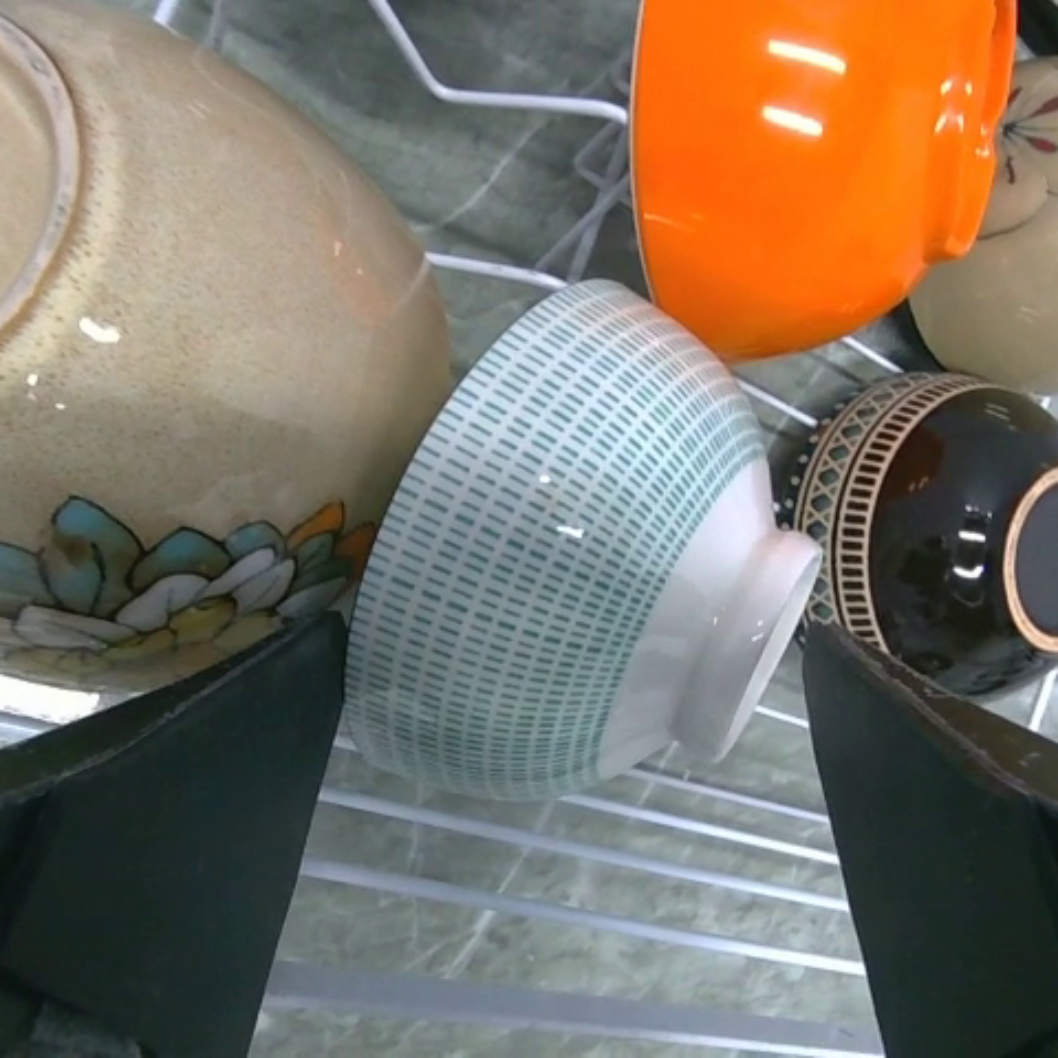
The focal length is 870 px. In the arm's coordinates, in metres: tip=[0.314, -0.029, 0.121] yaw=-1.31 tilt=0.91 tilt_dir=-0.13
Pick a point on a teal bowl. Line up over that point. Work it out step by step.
Teal bowl: at (567, 576)
Going straight down, the gripper lands at: (573, 637)
Gap right in the image ≈ -0.007 m
Gap up in the image ≈ 0.012 m
Image right, in the arm's axes = (cos(yaw), sin(yaw)) = (cos(-1.31), sin(-1.31)) = (0.258, -0.966)
Image up, in the arm's axes = (-sin(yaw), cos(yaw)) = (0.966, 0.258)
Move = gap right · image right + gap up · image up = -0.007 · (0.258, -0.966) + 0.012 · (0.966, 0.258) = (0.010, 0.010) m
Goal = tip + move = (0.314, -0.029) + (0.010, 0.010) = (0.324, -0.019) m
Length of the move = √(0.010² + 0.010²) = 0.014 m
Lined up to begin with (within 0.02 m)? 0.014 < 0.02, so yes
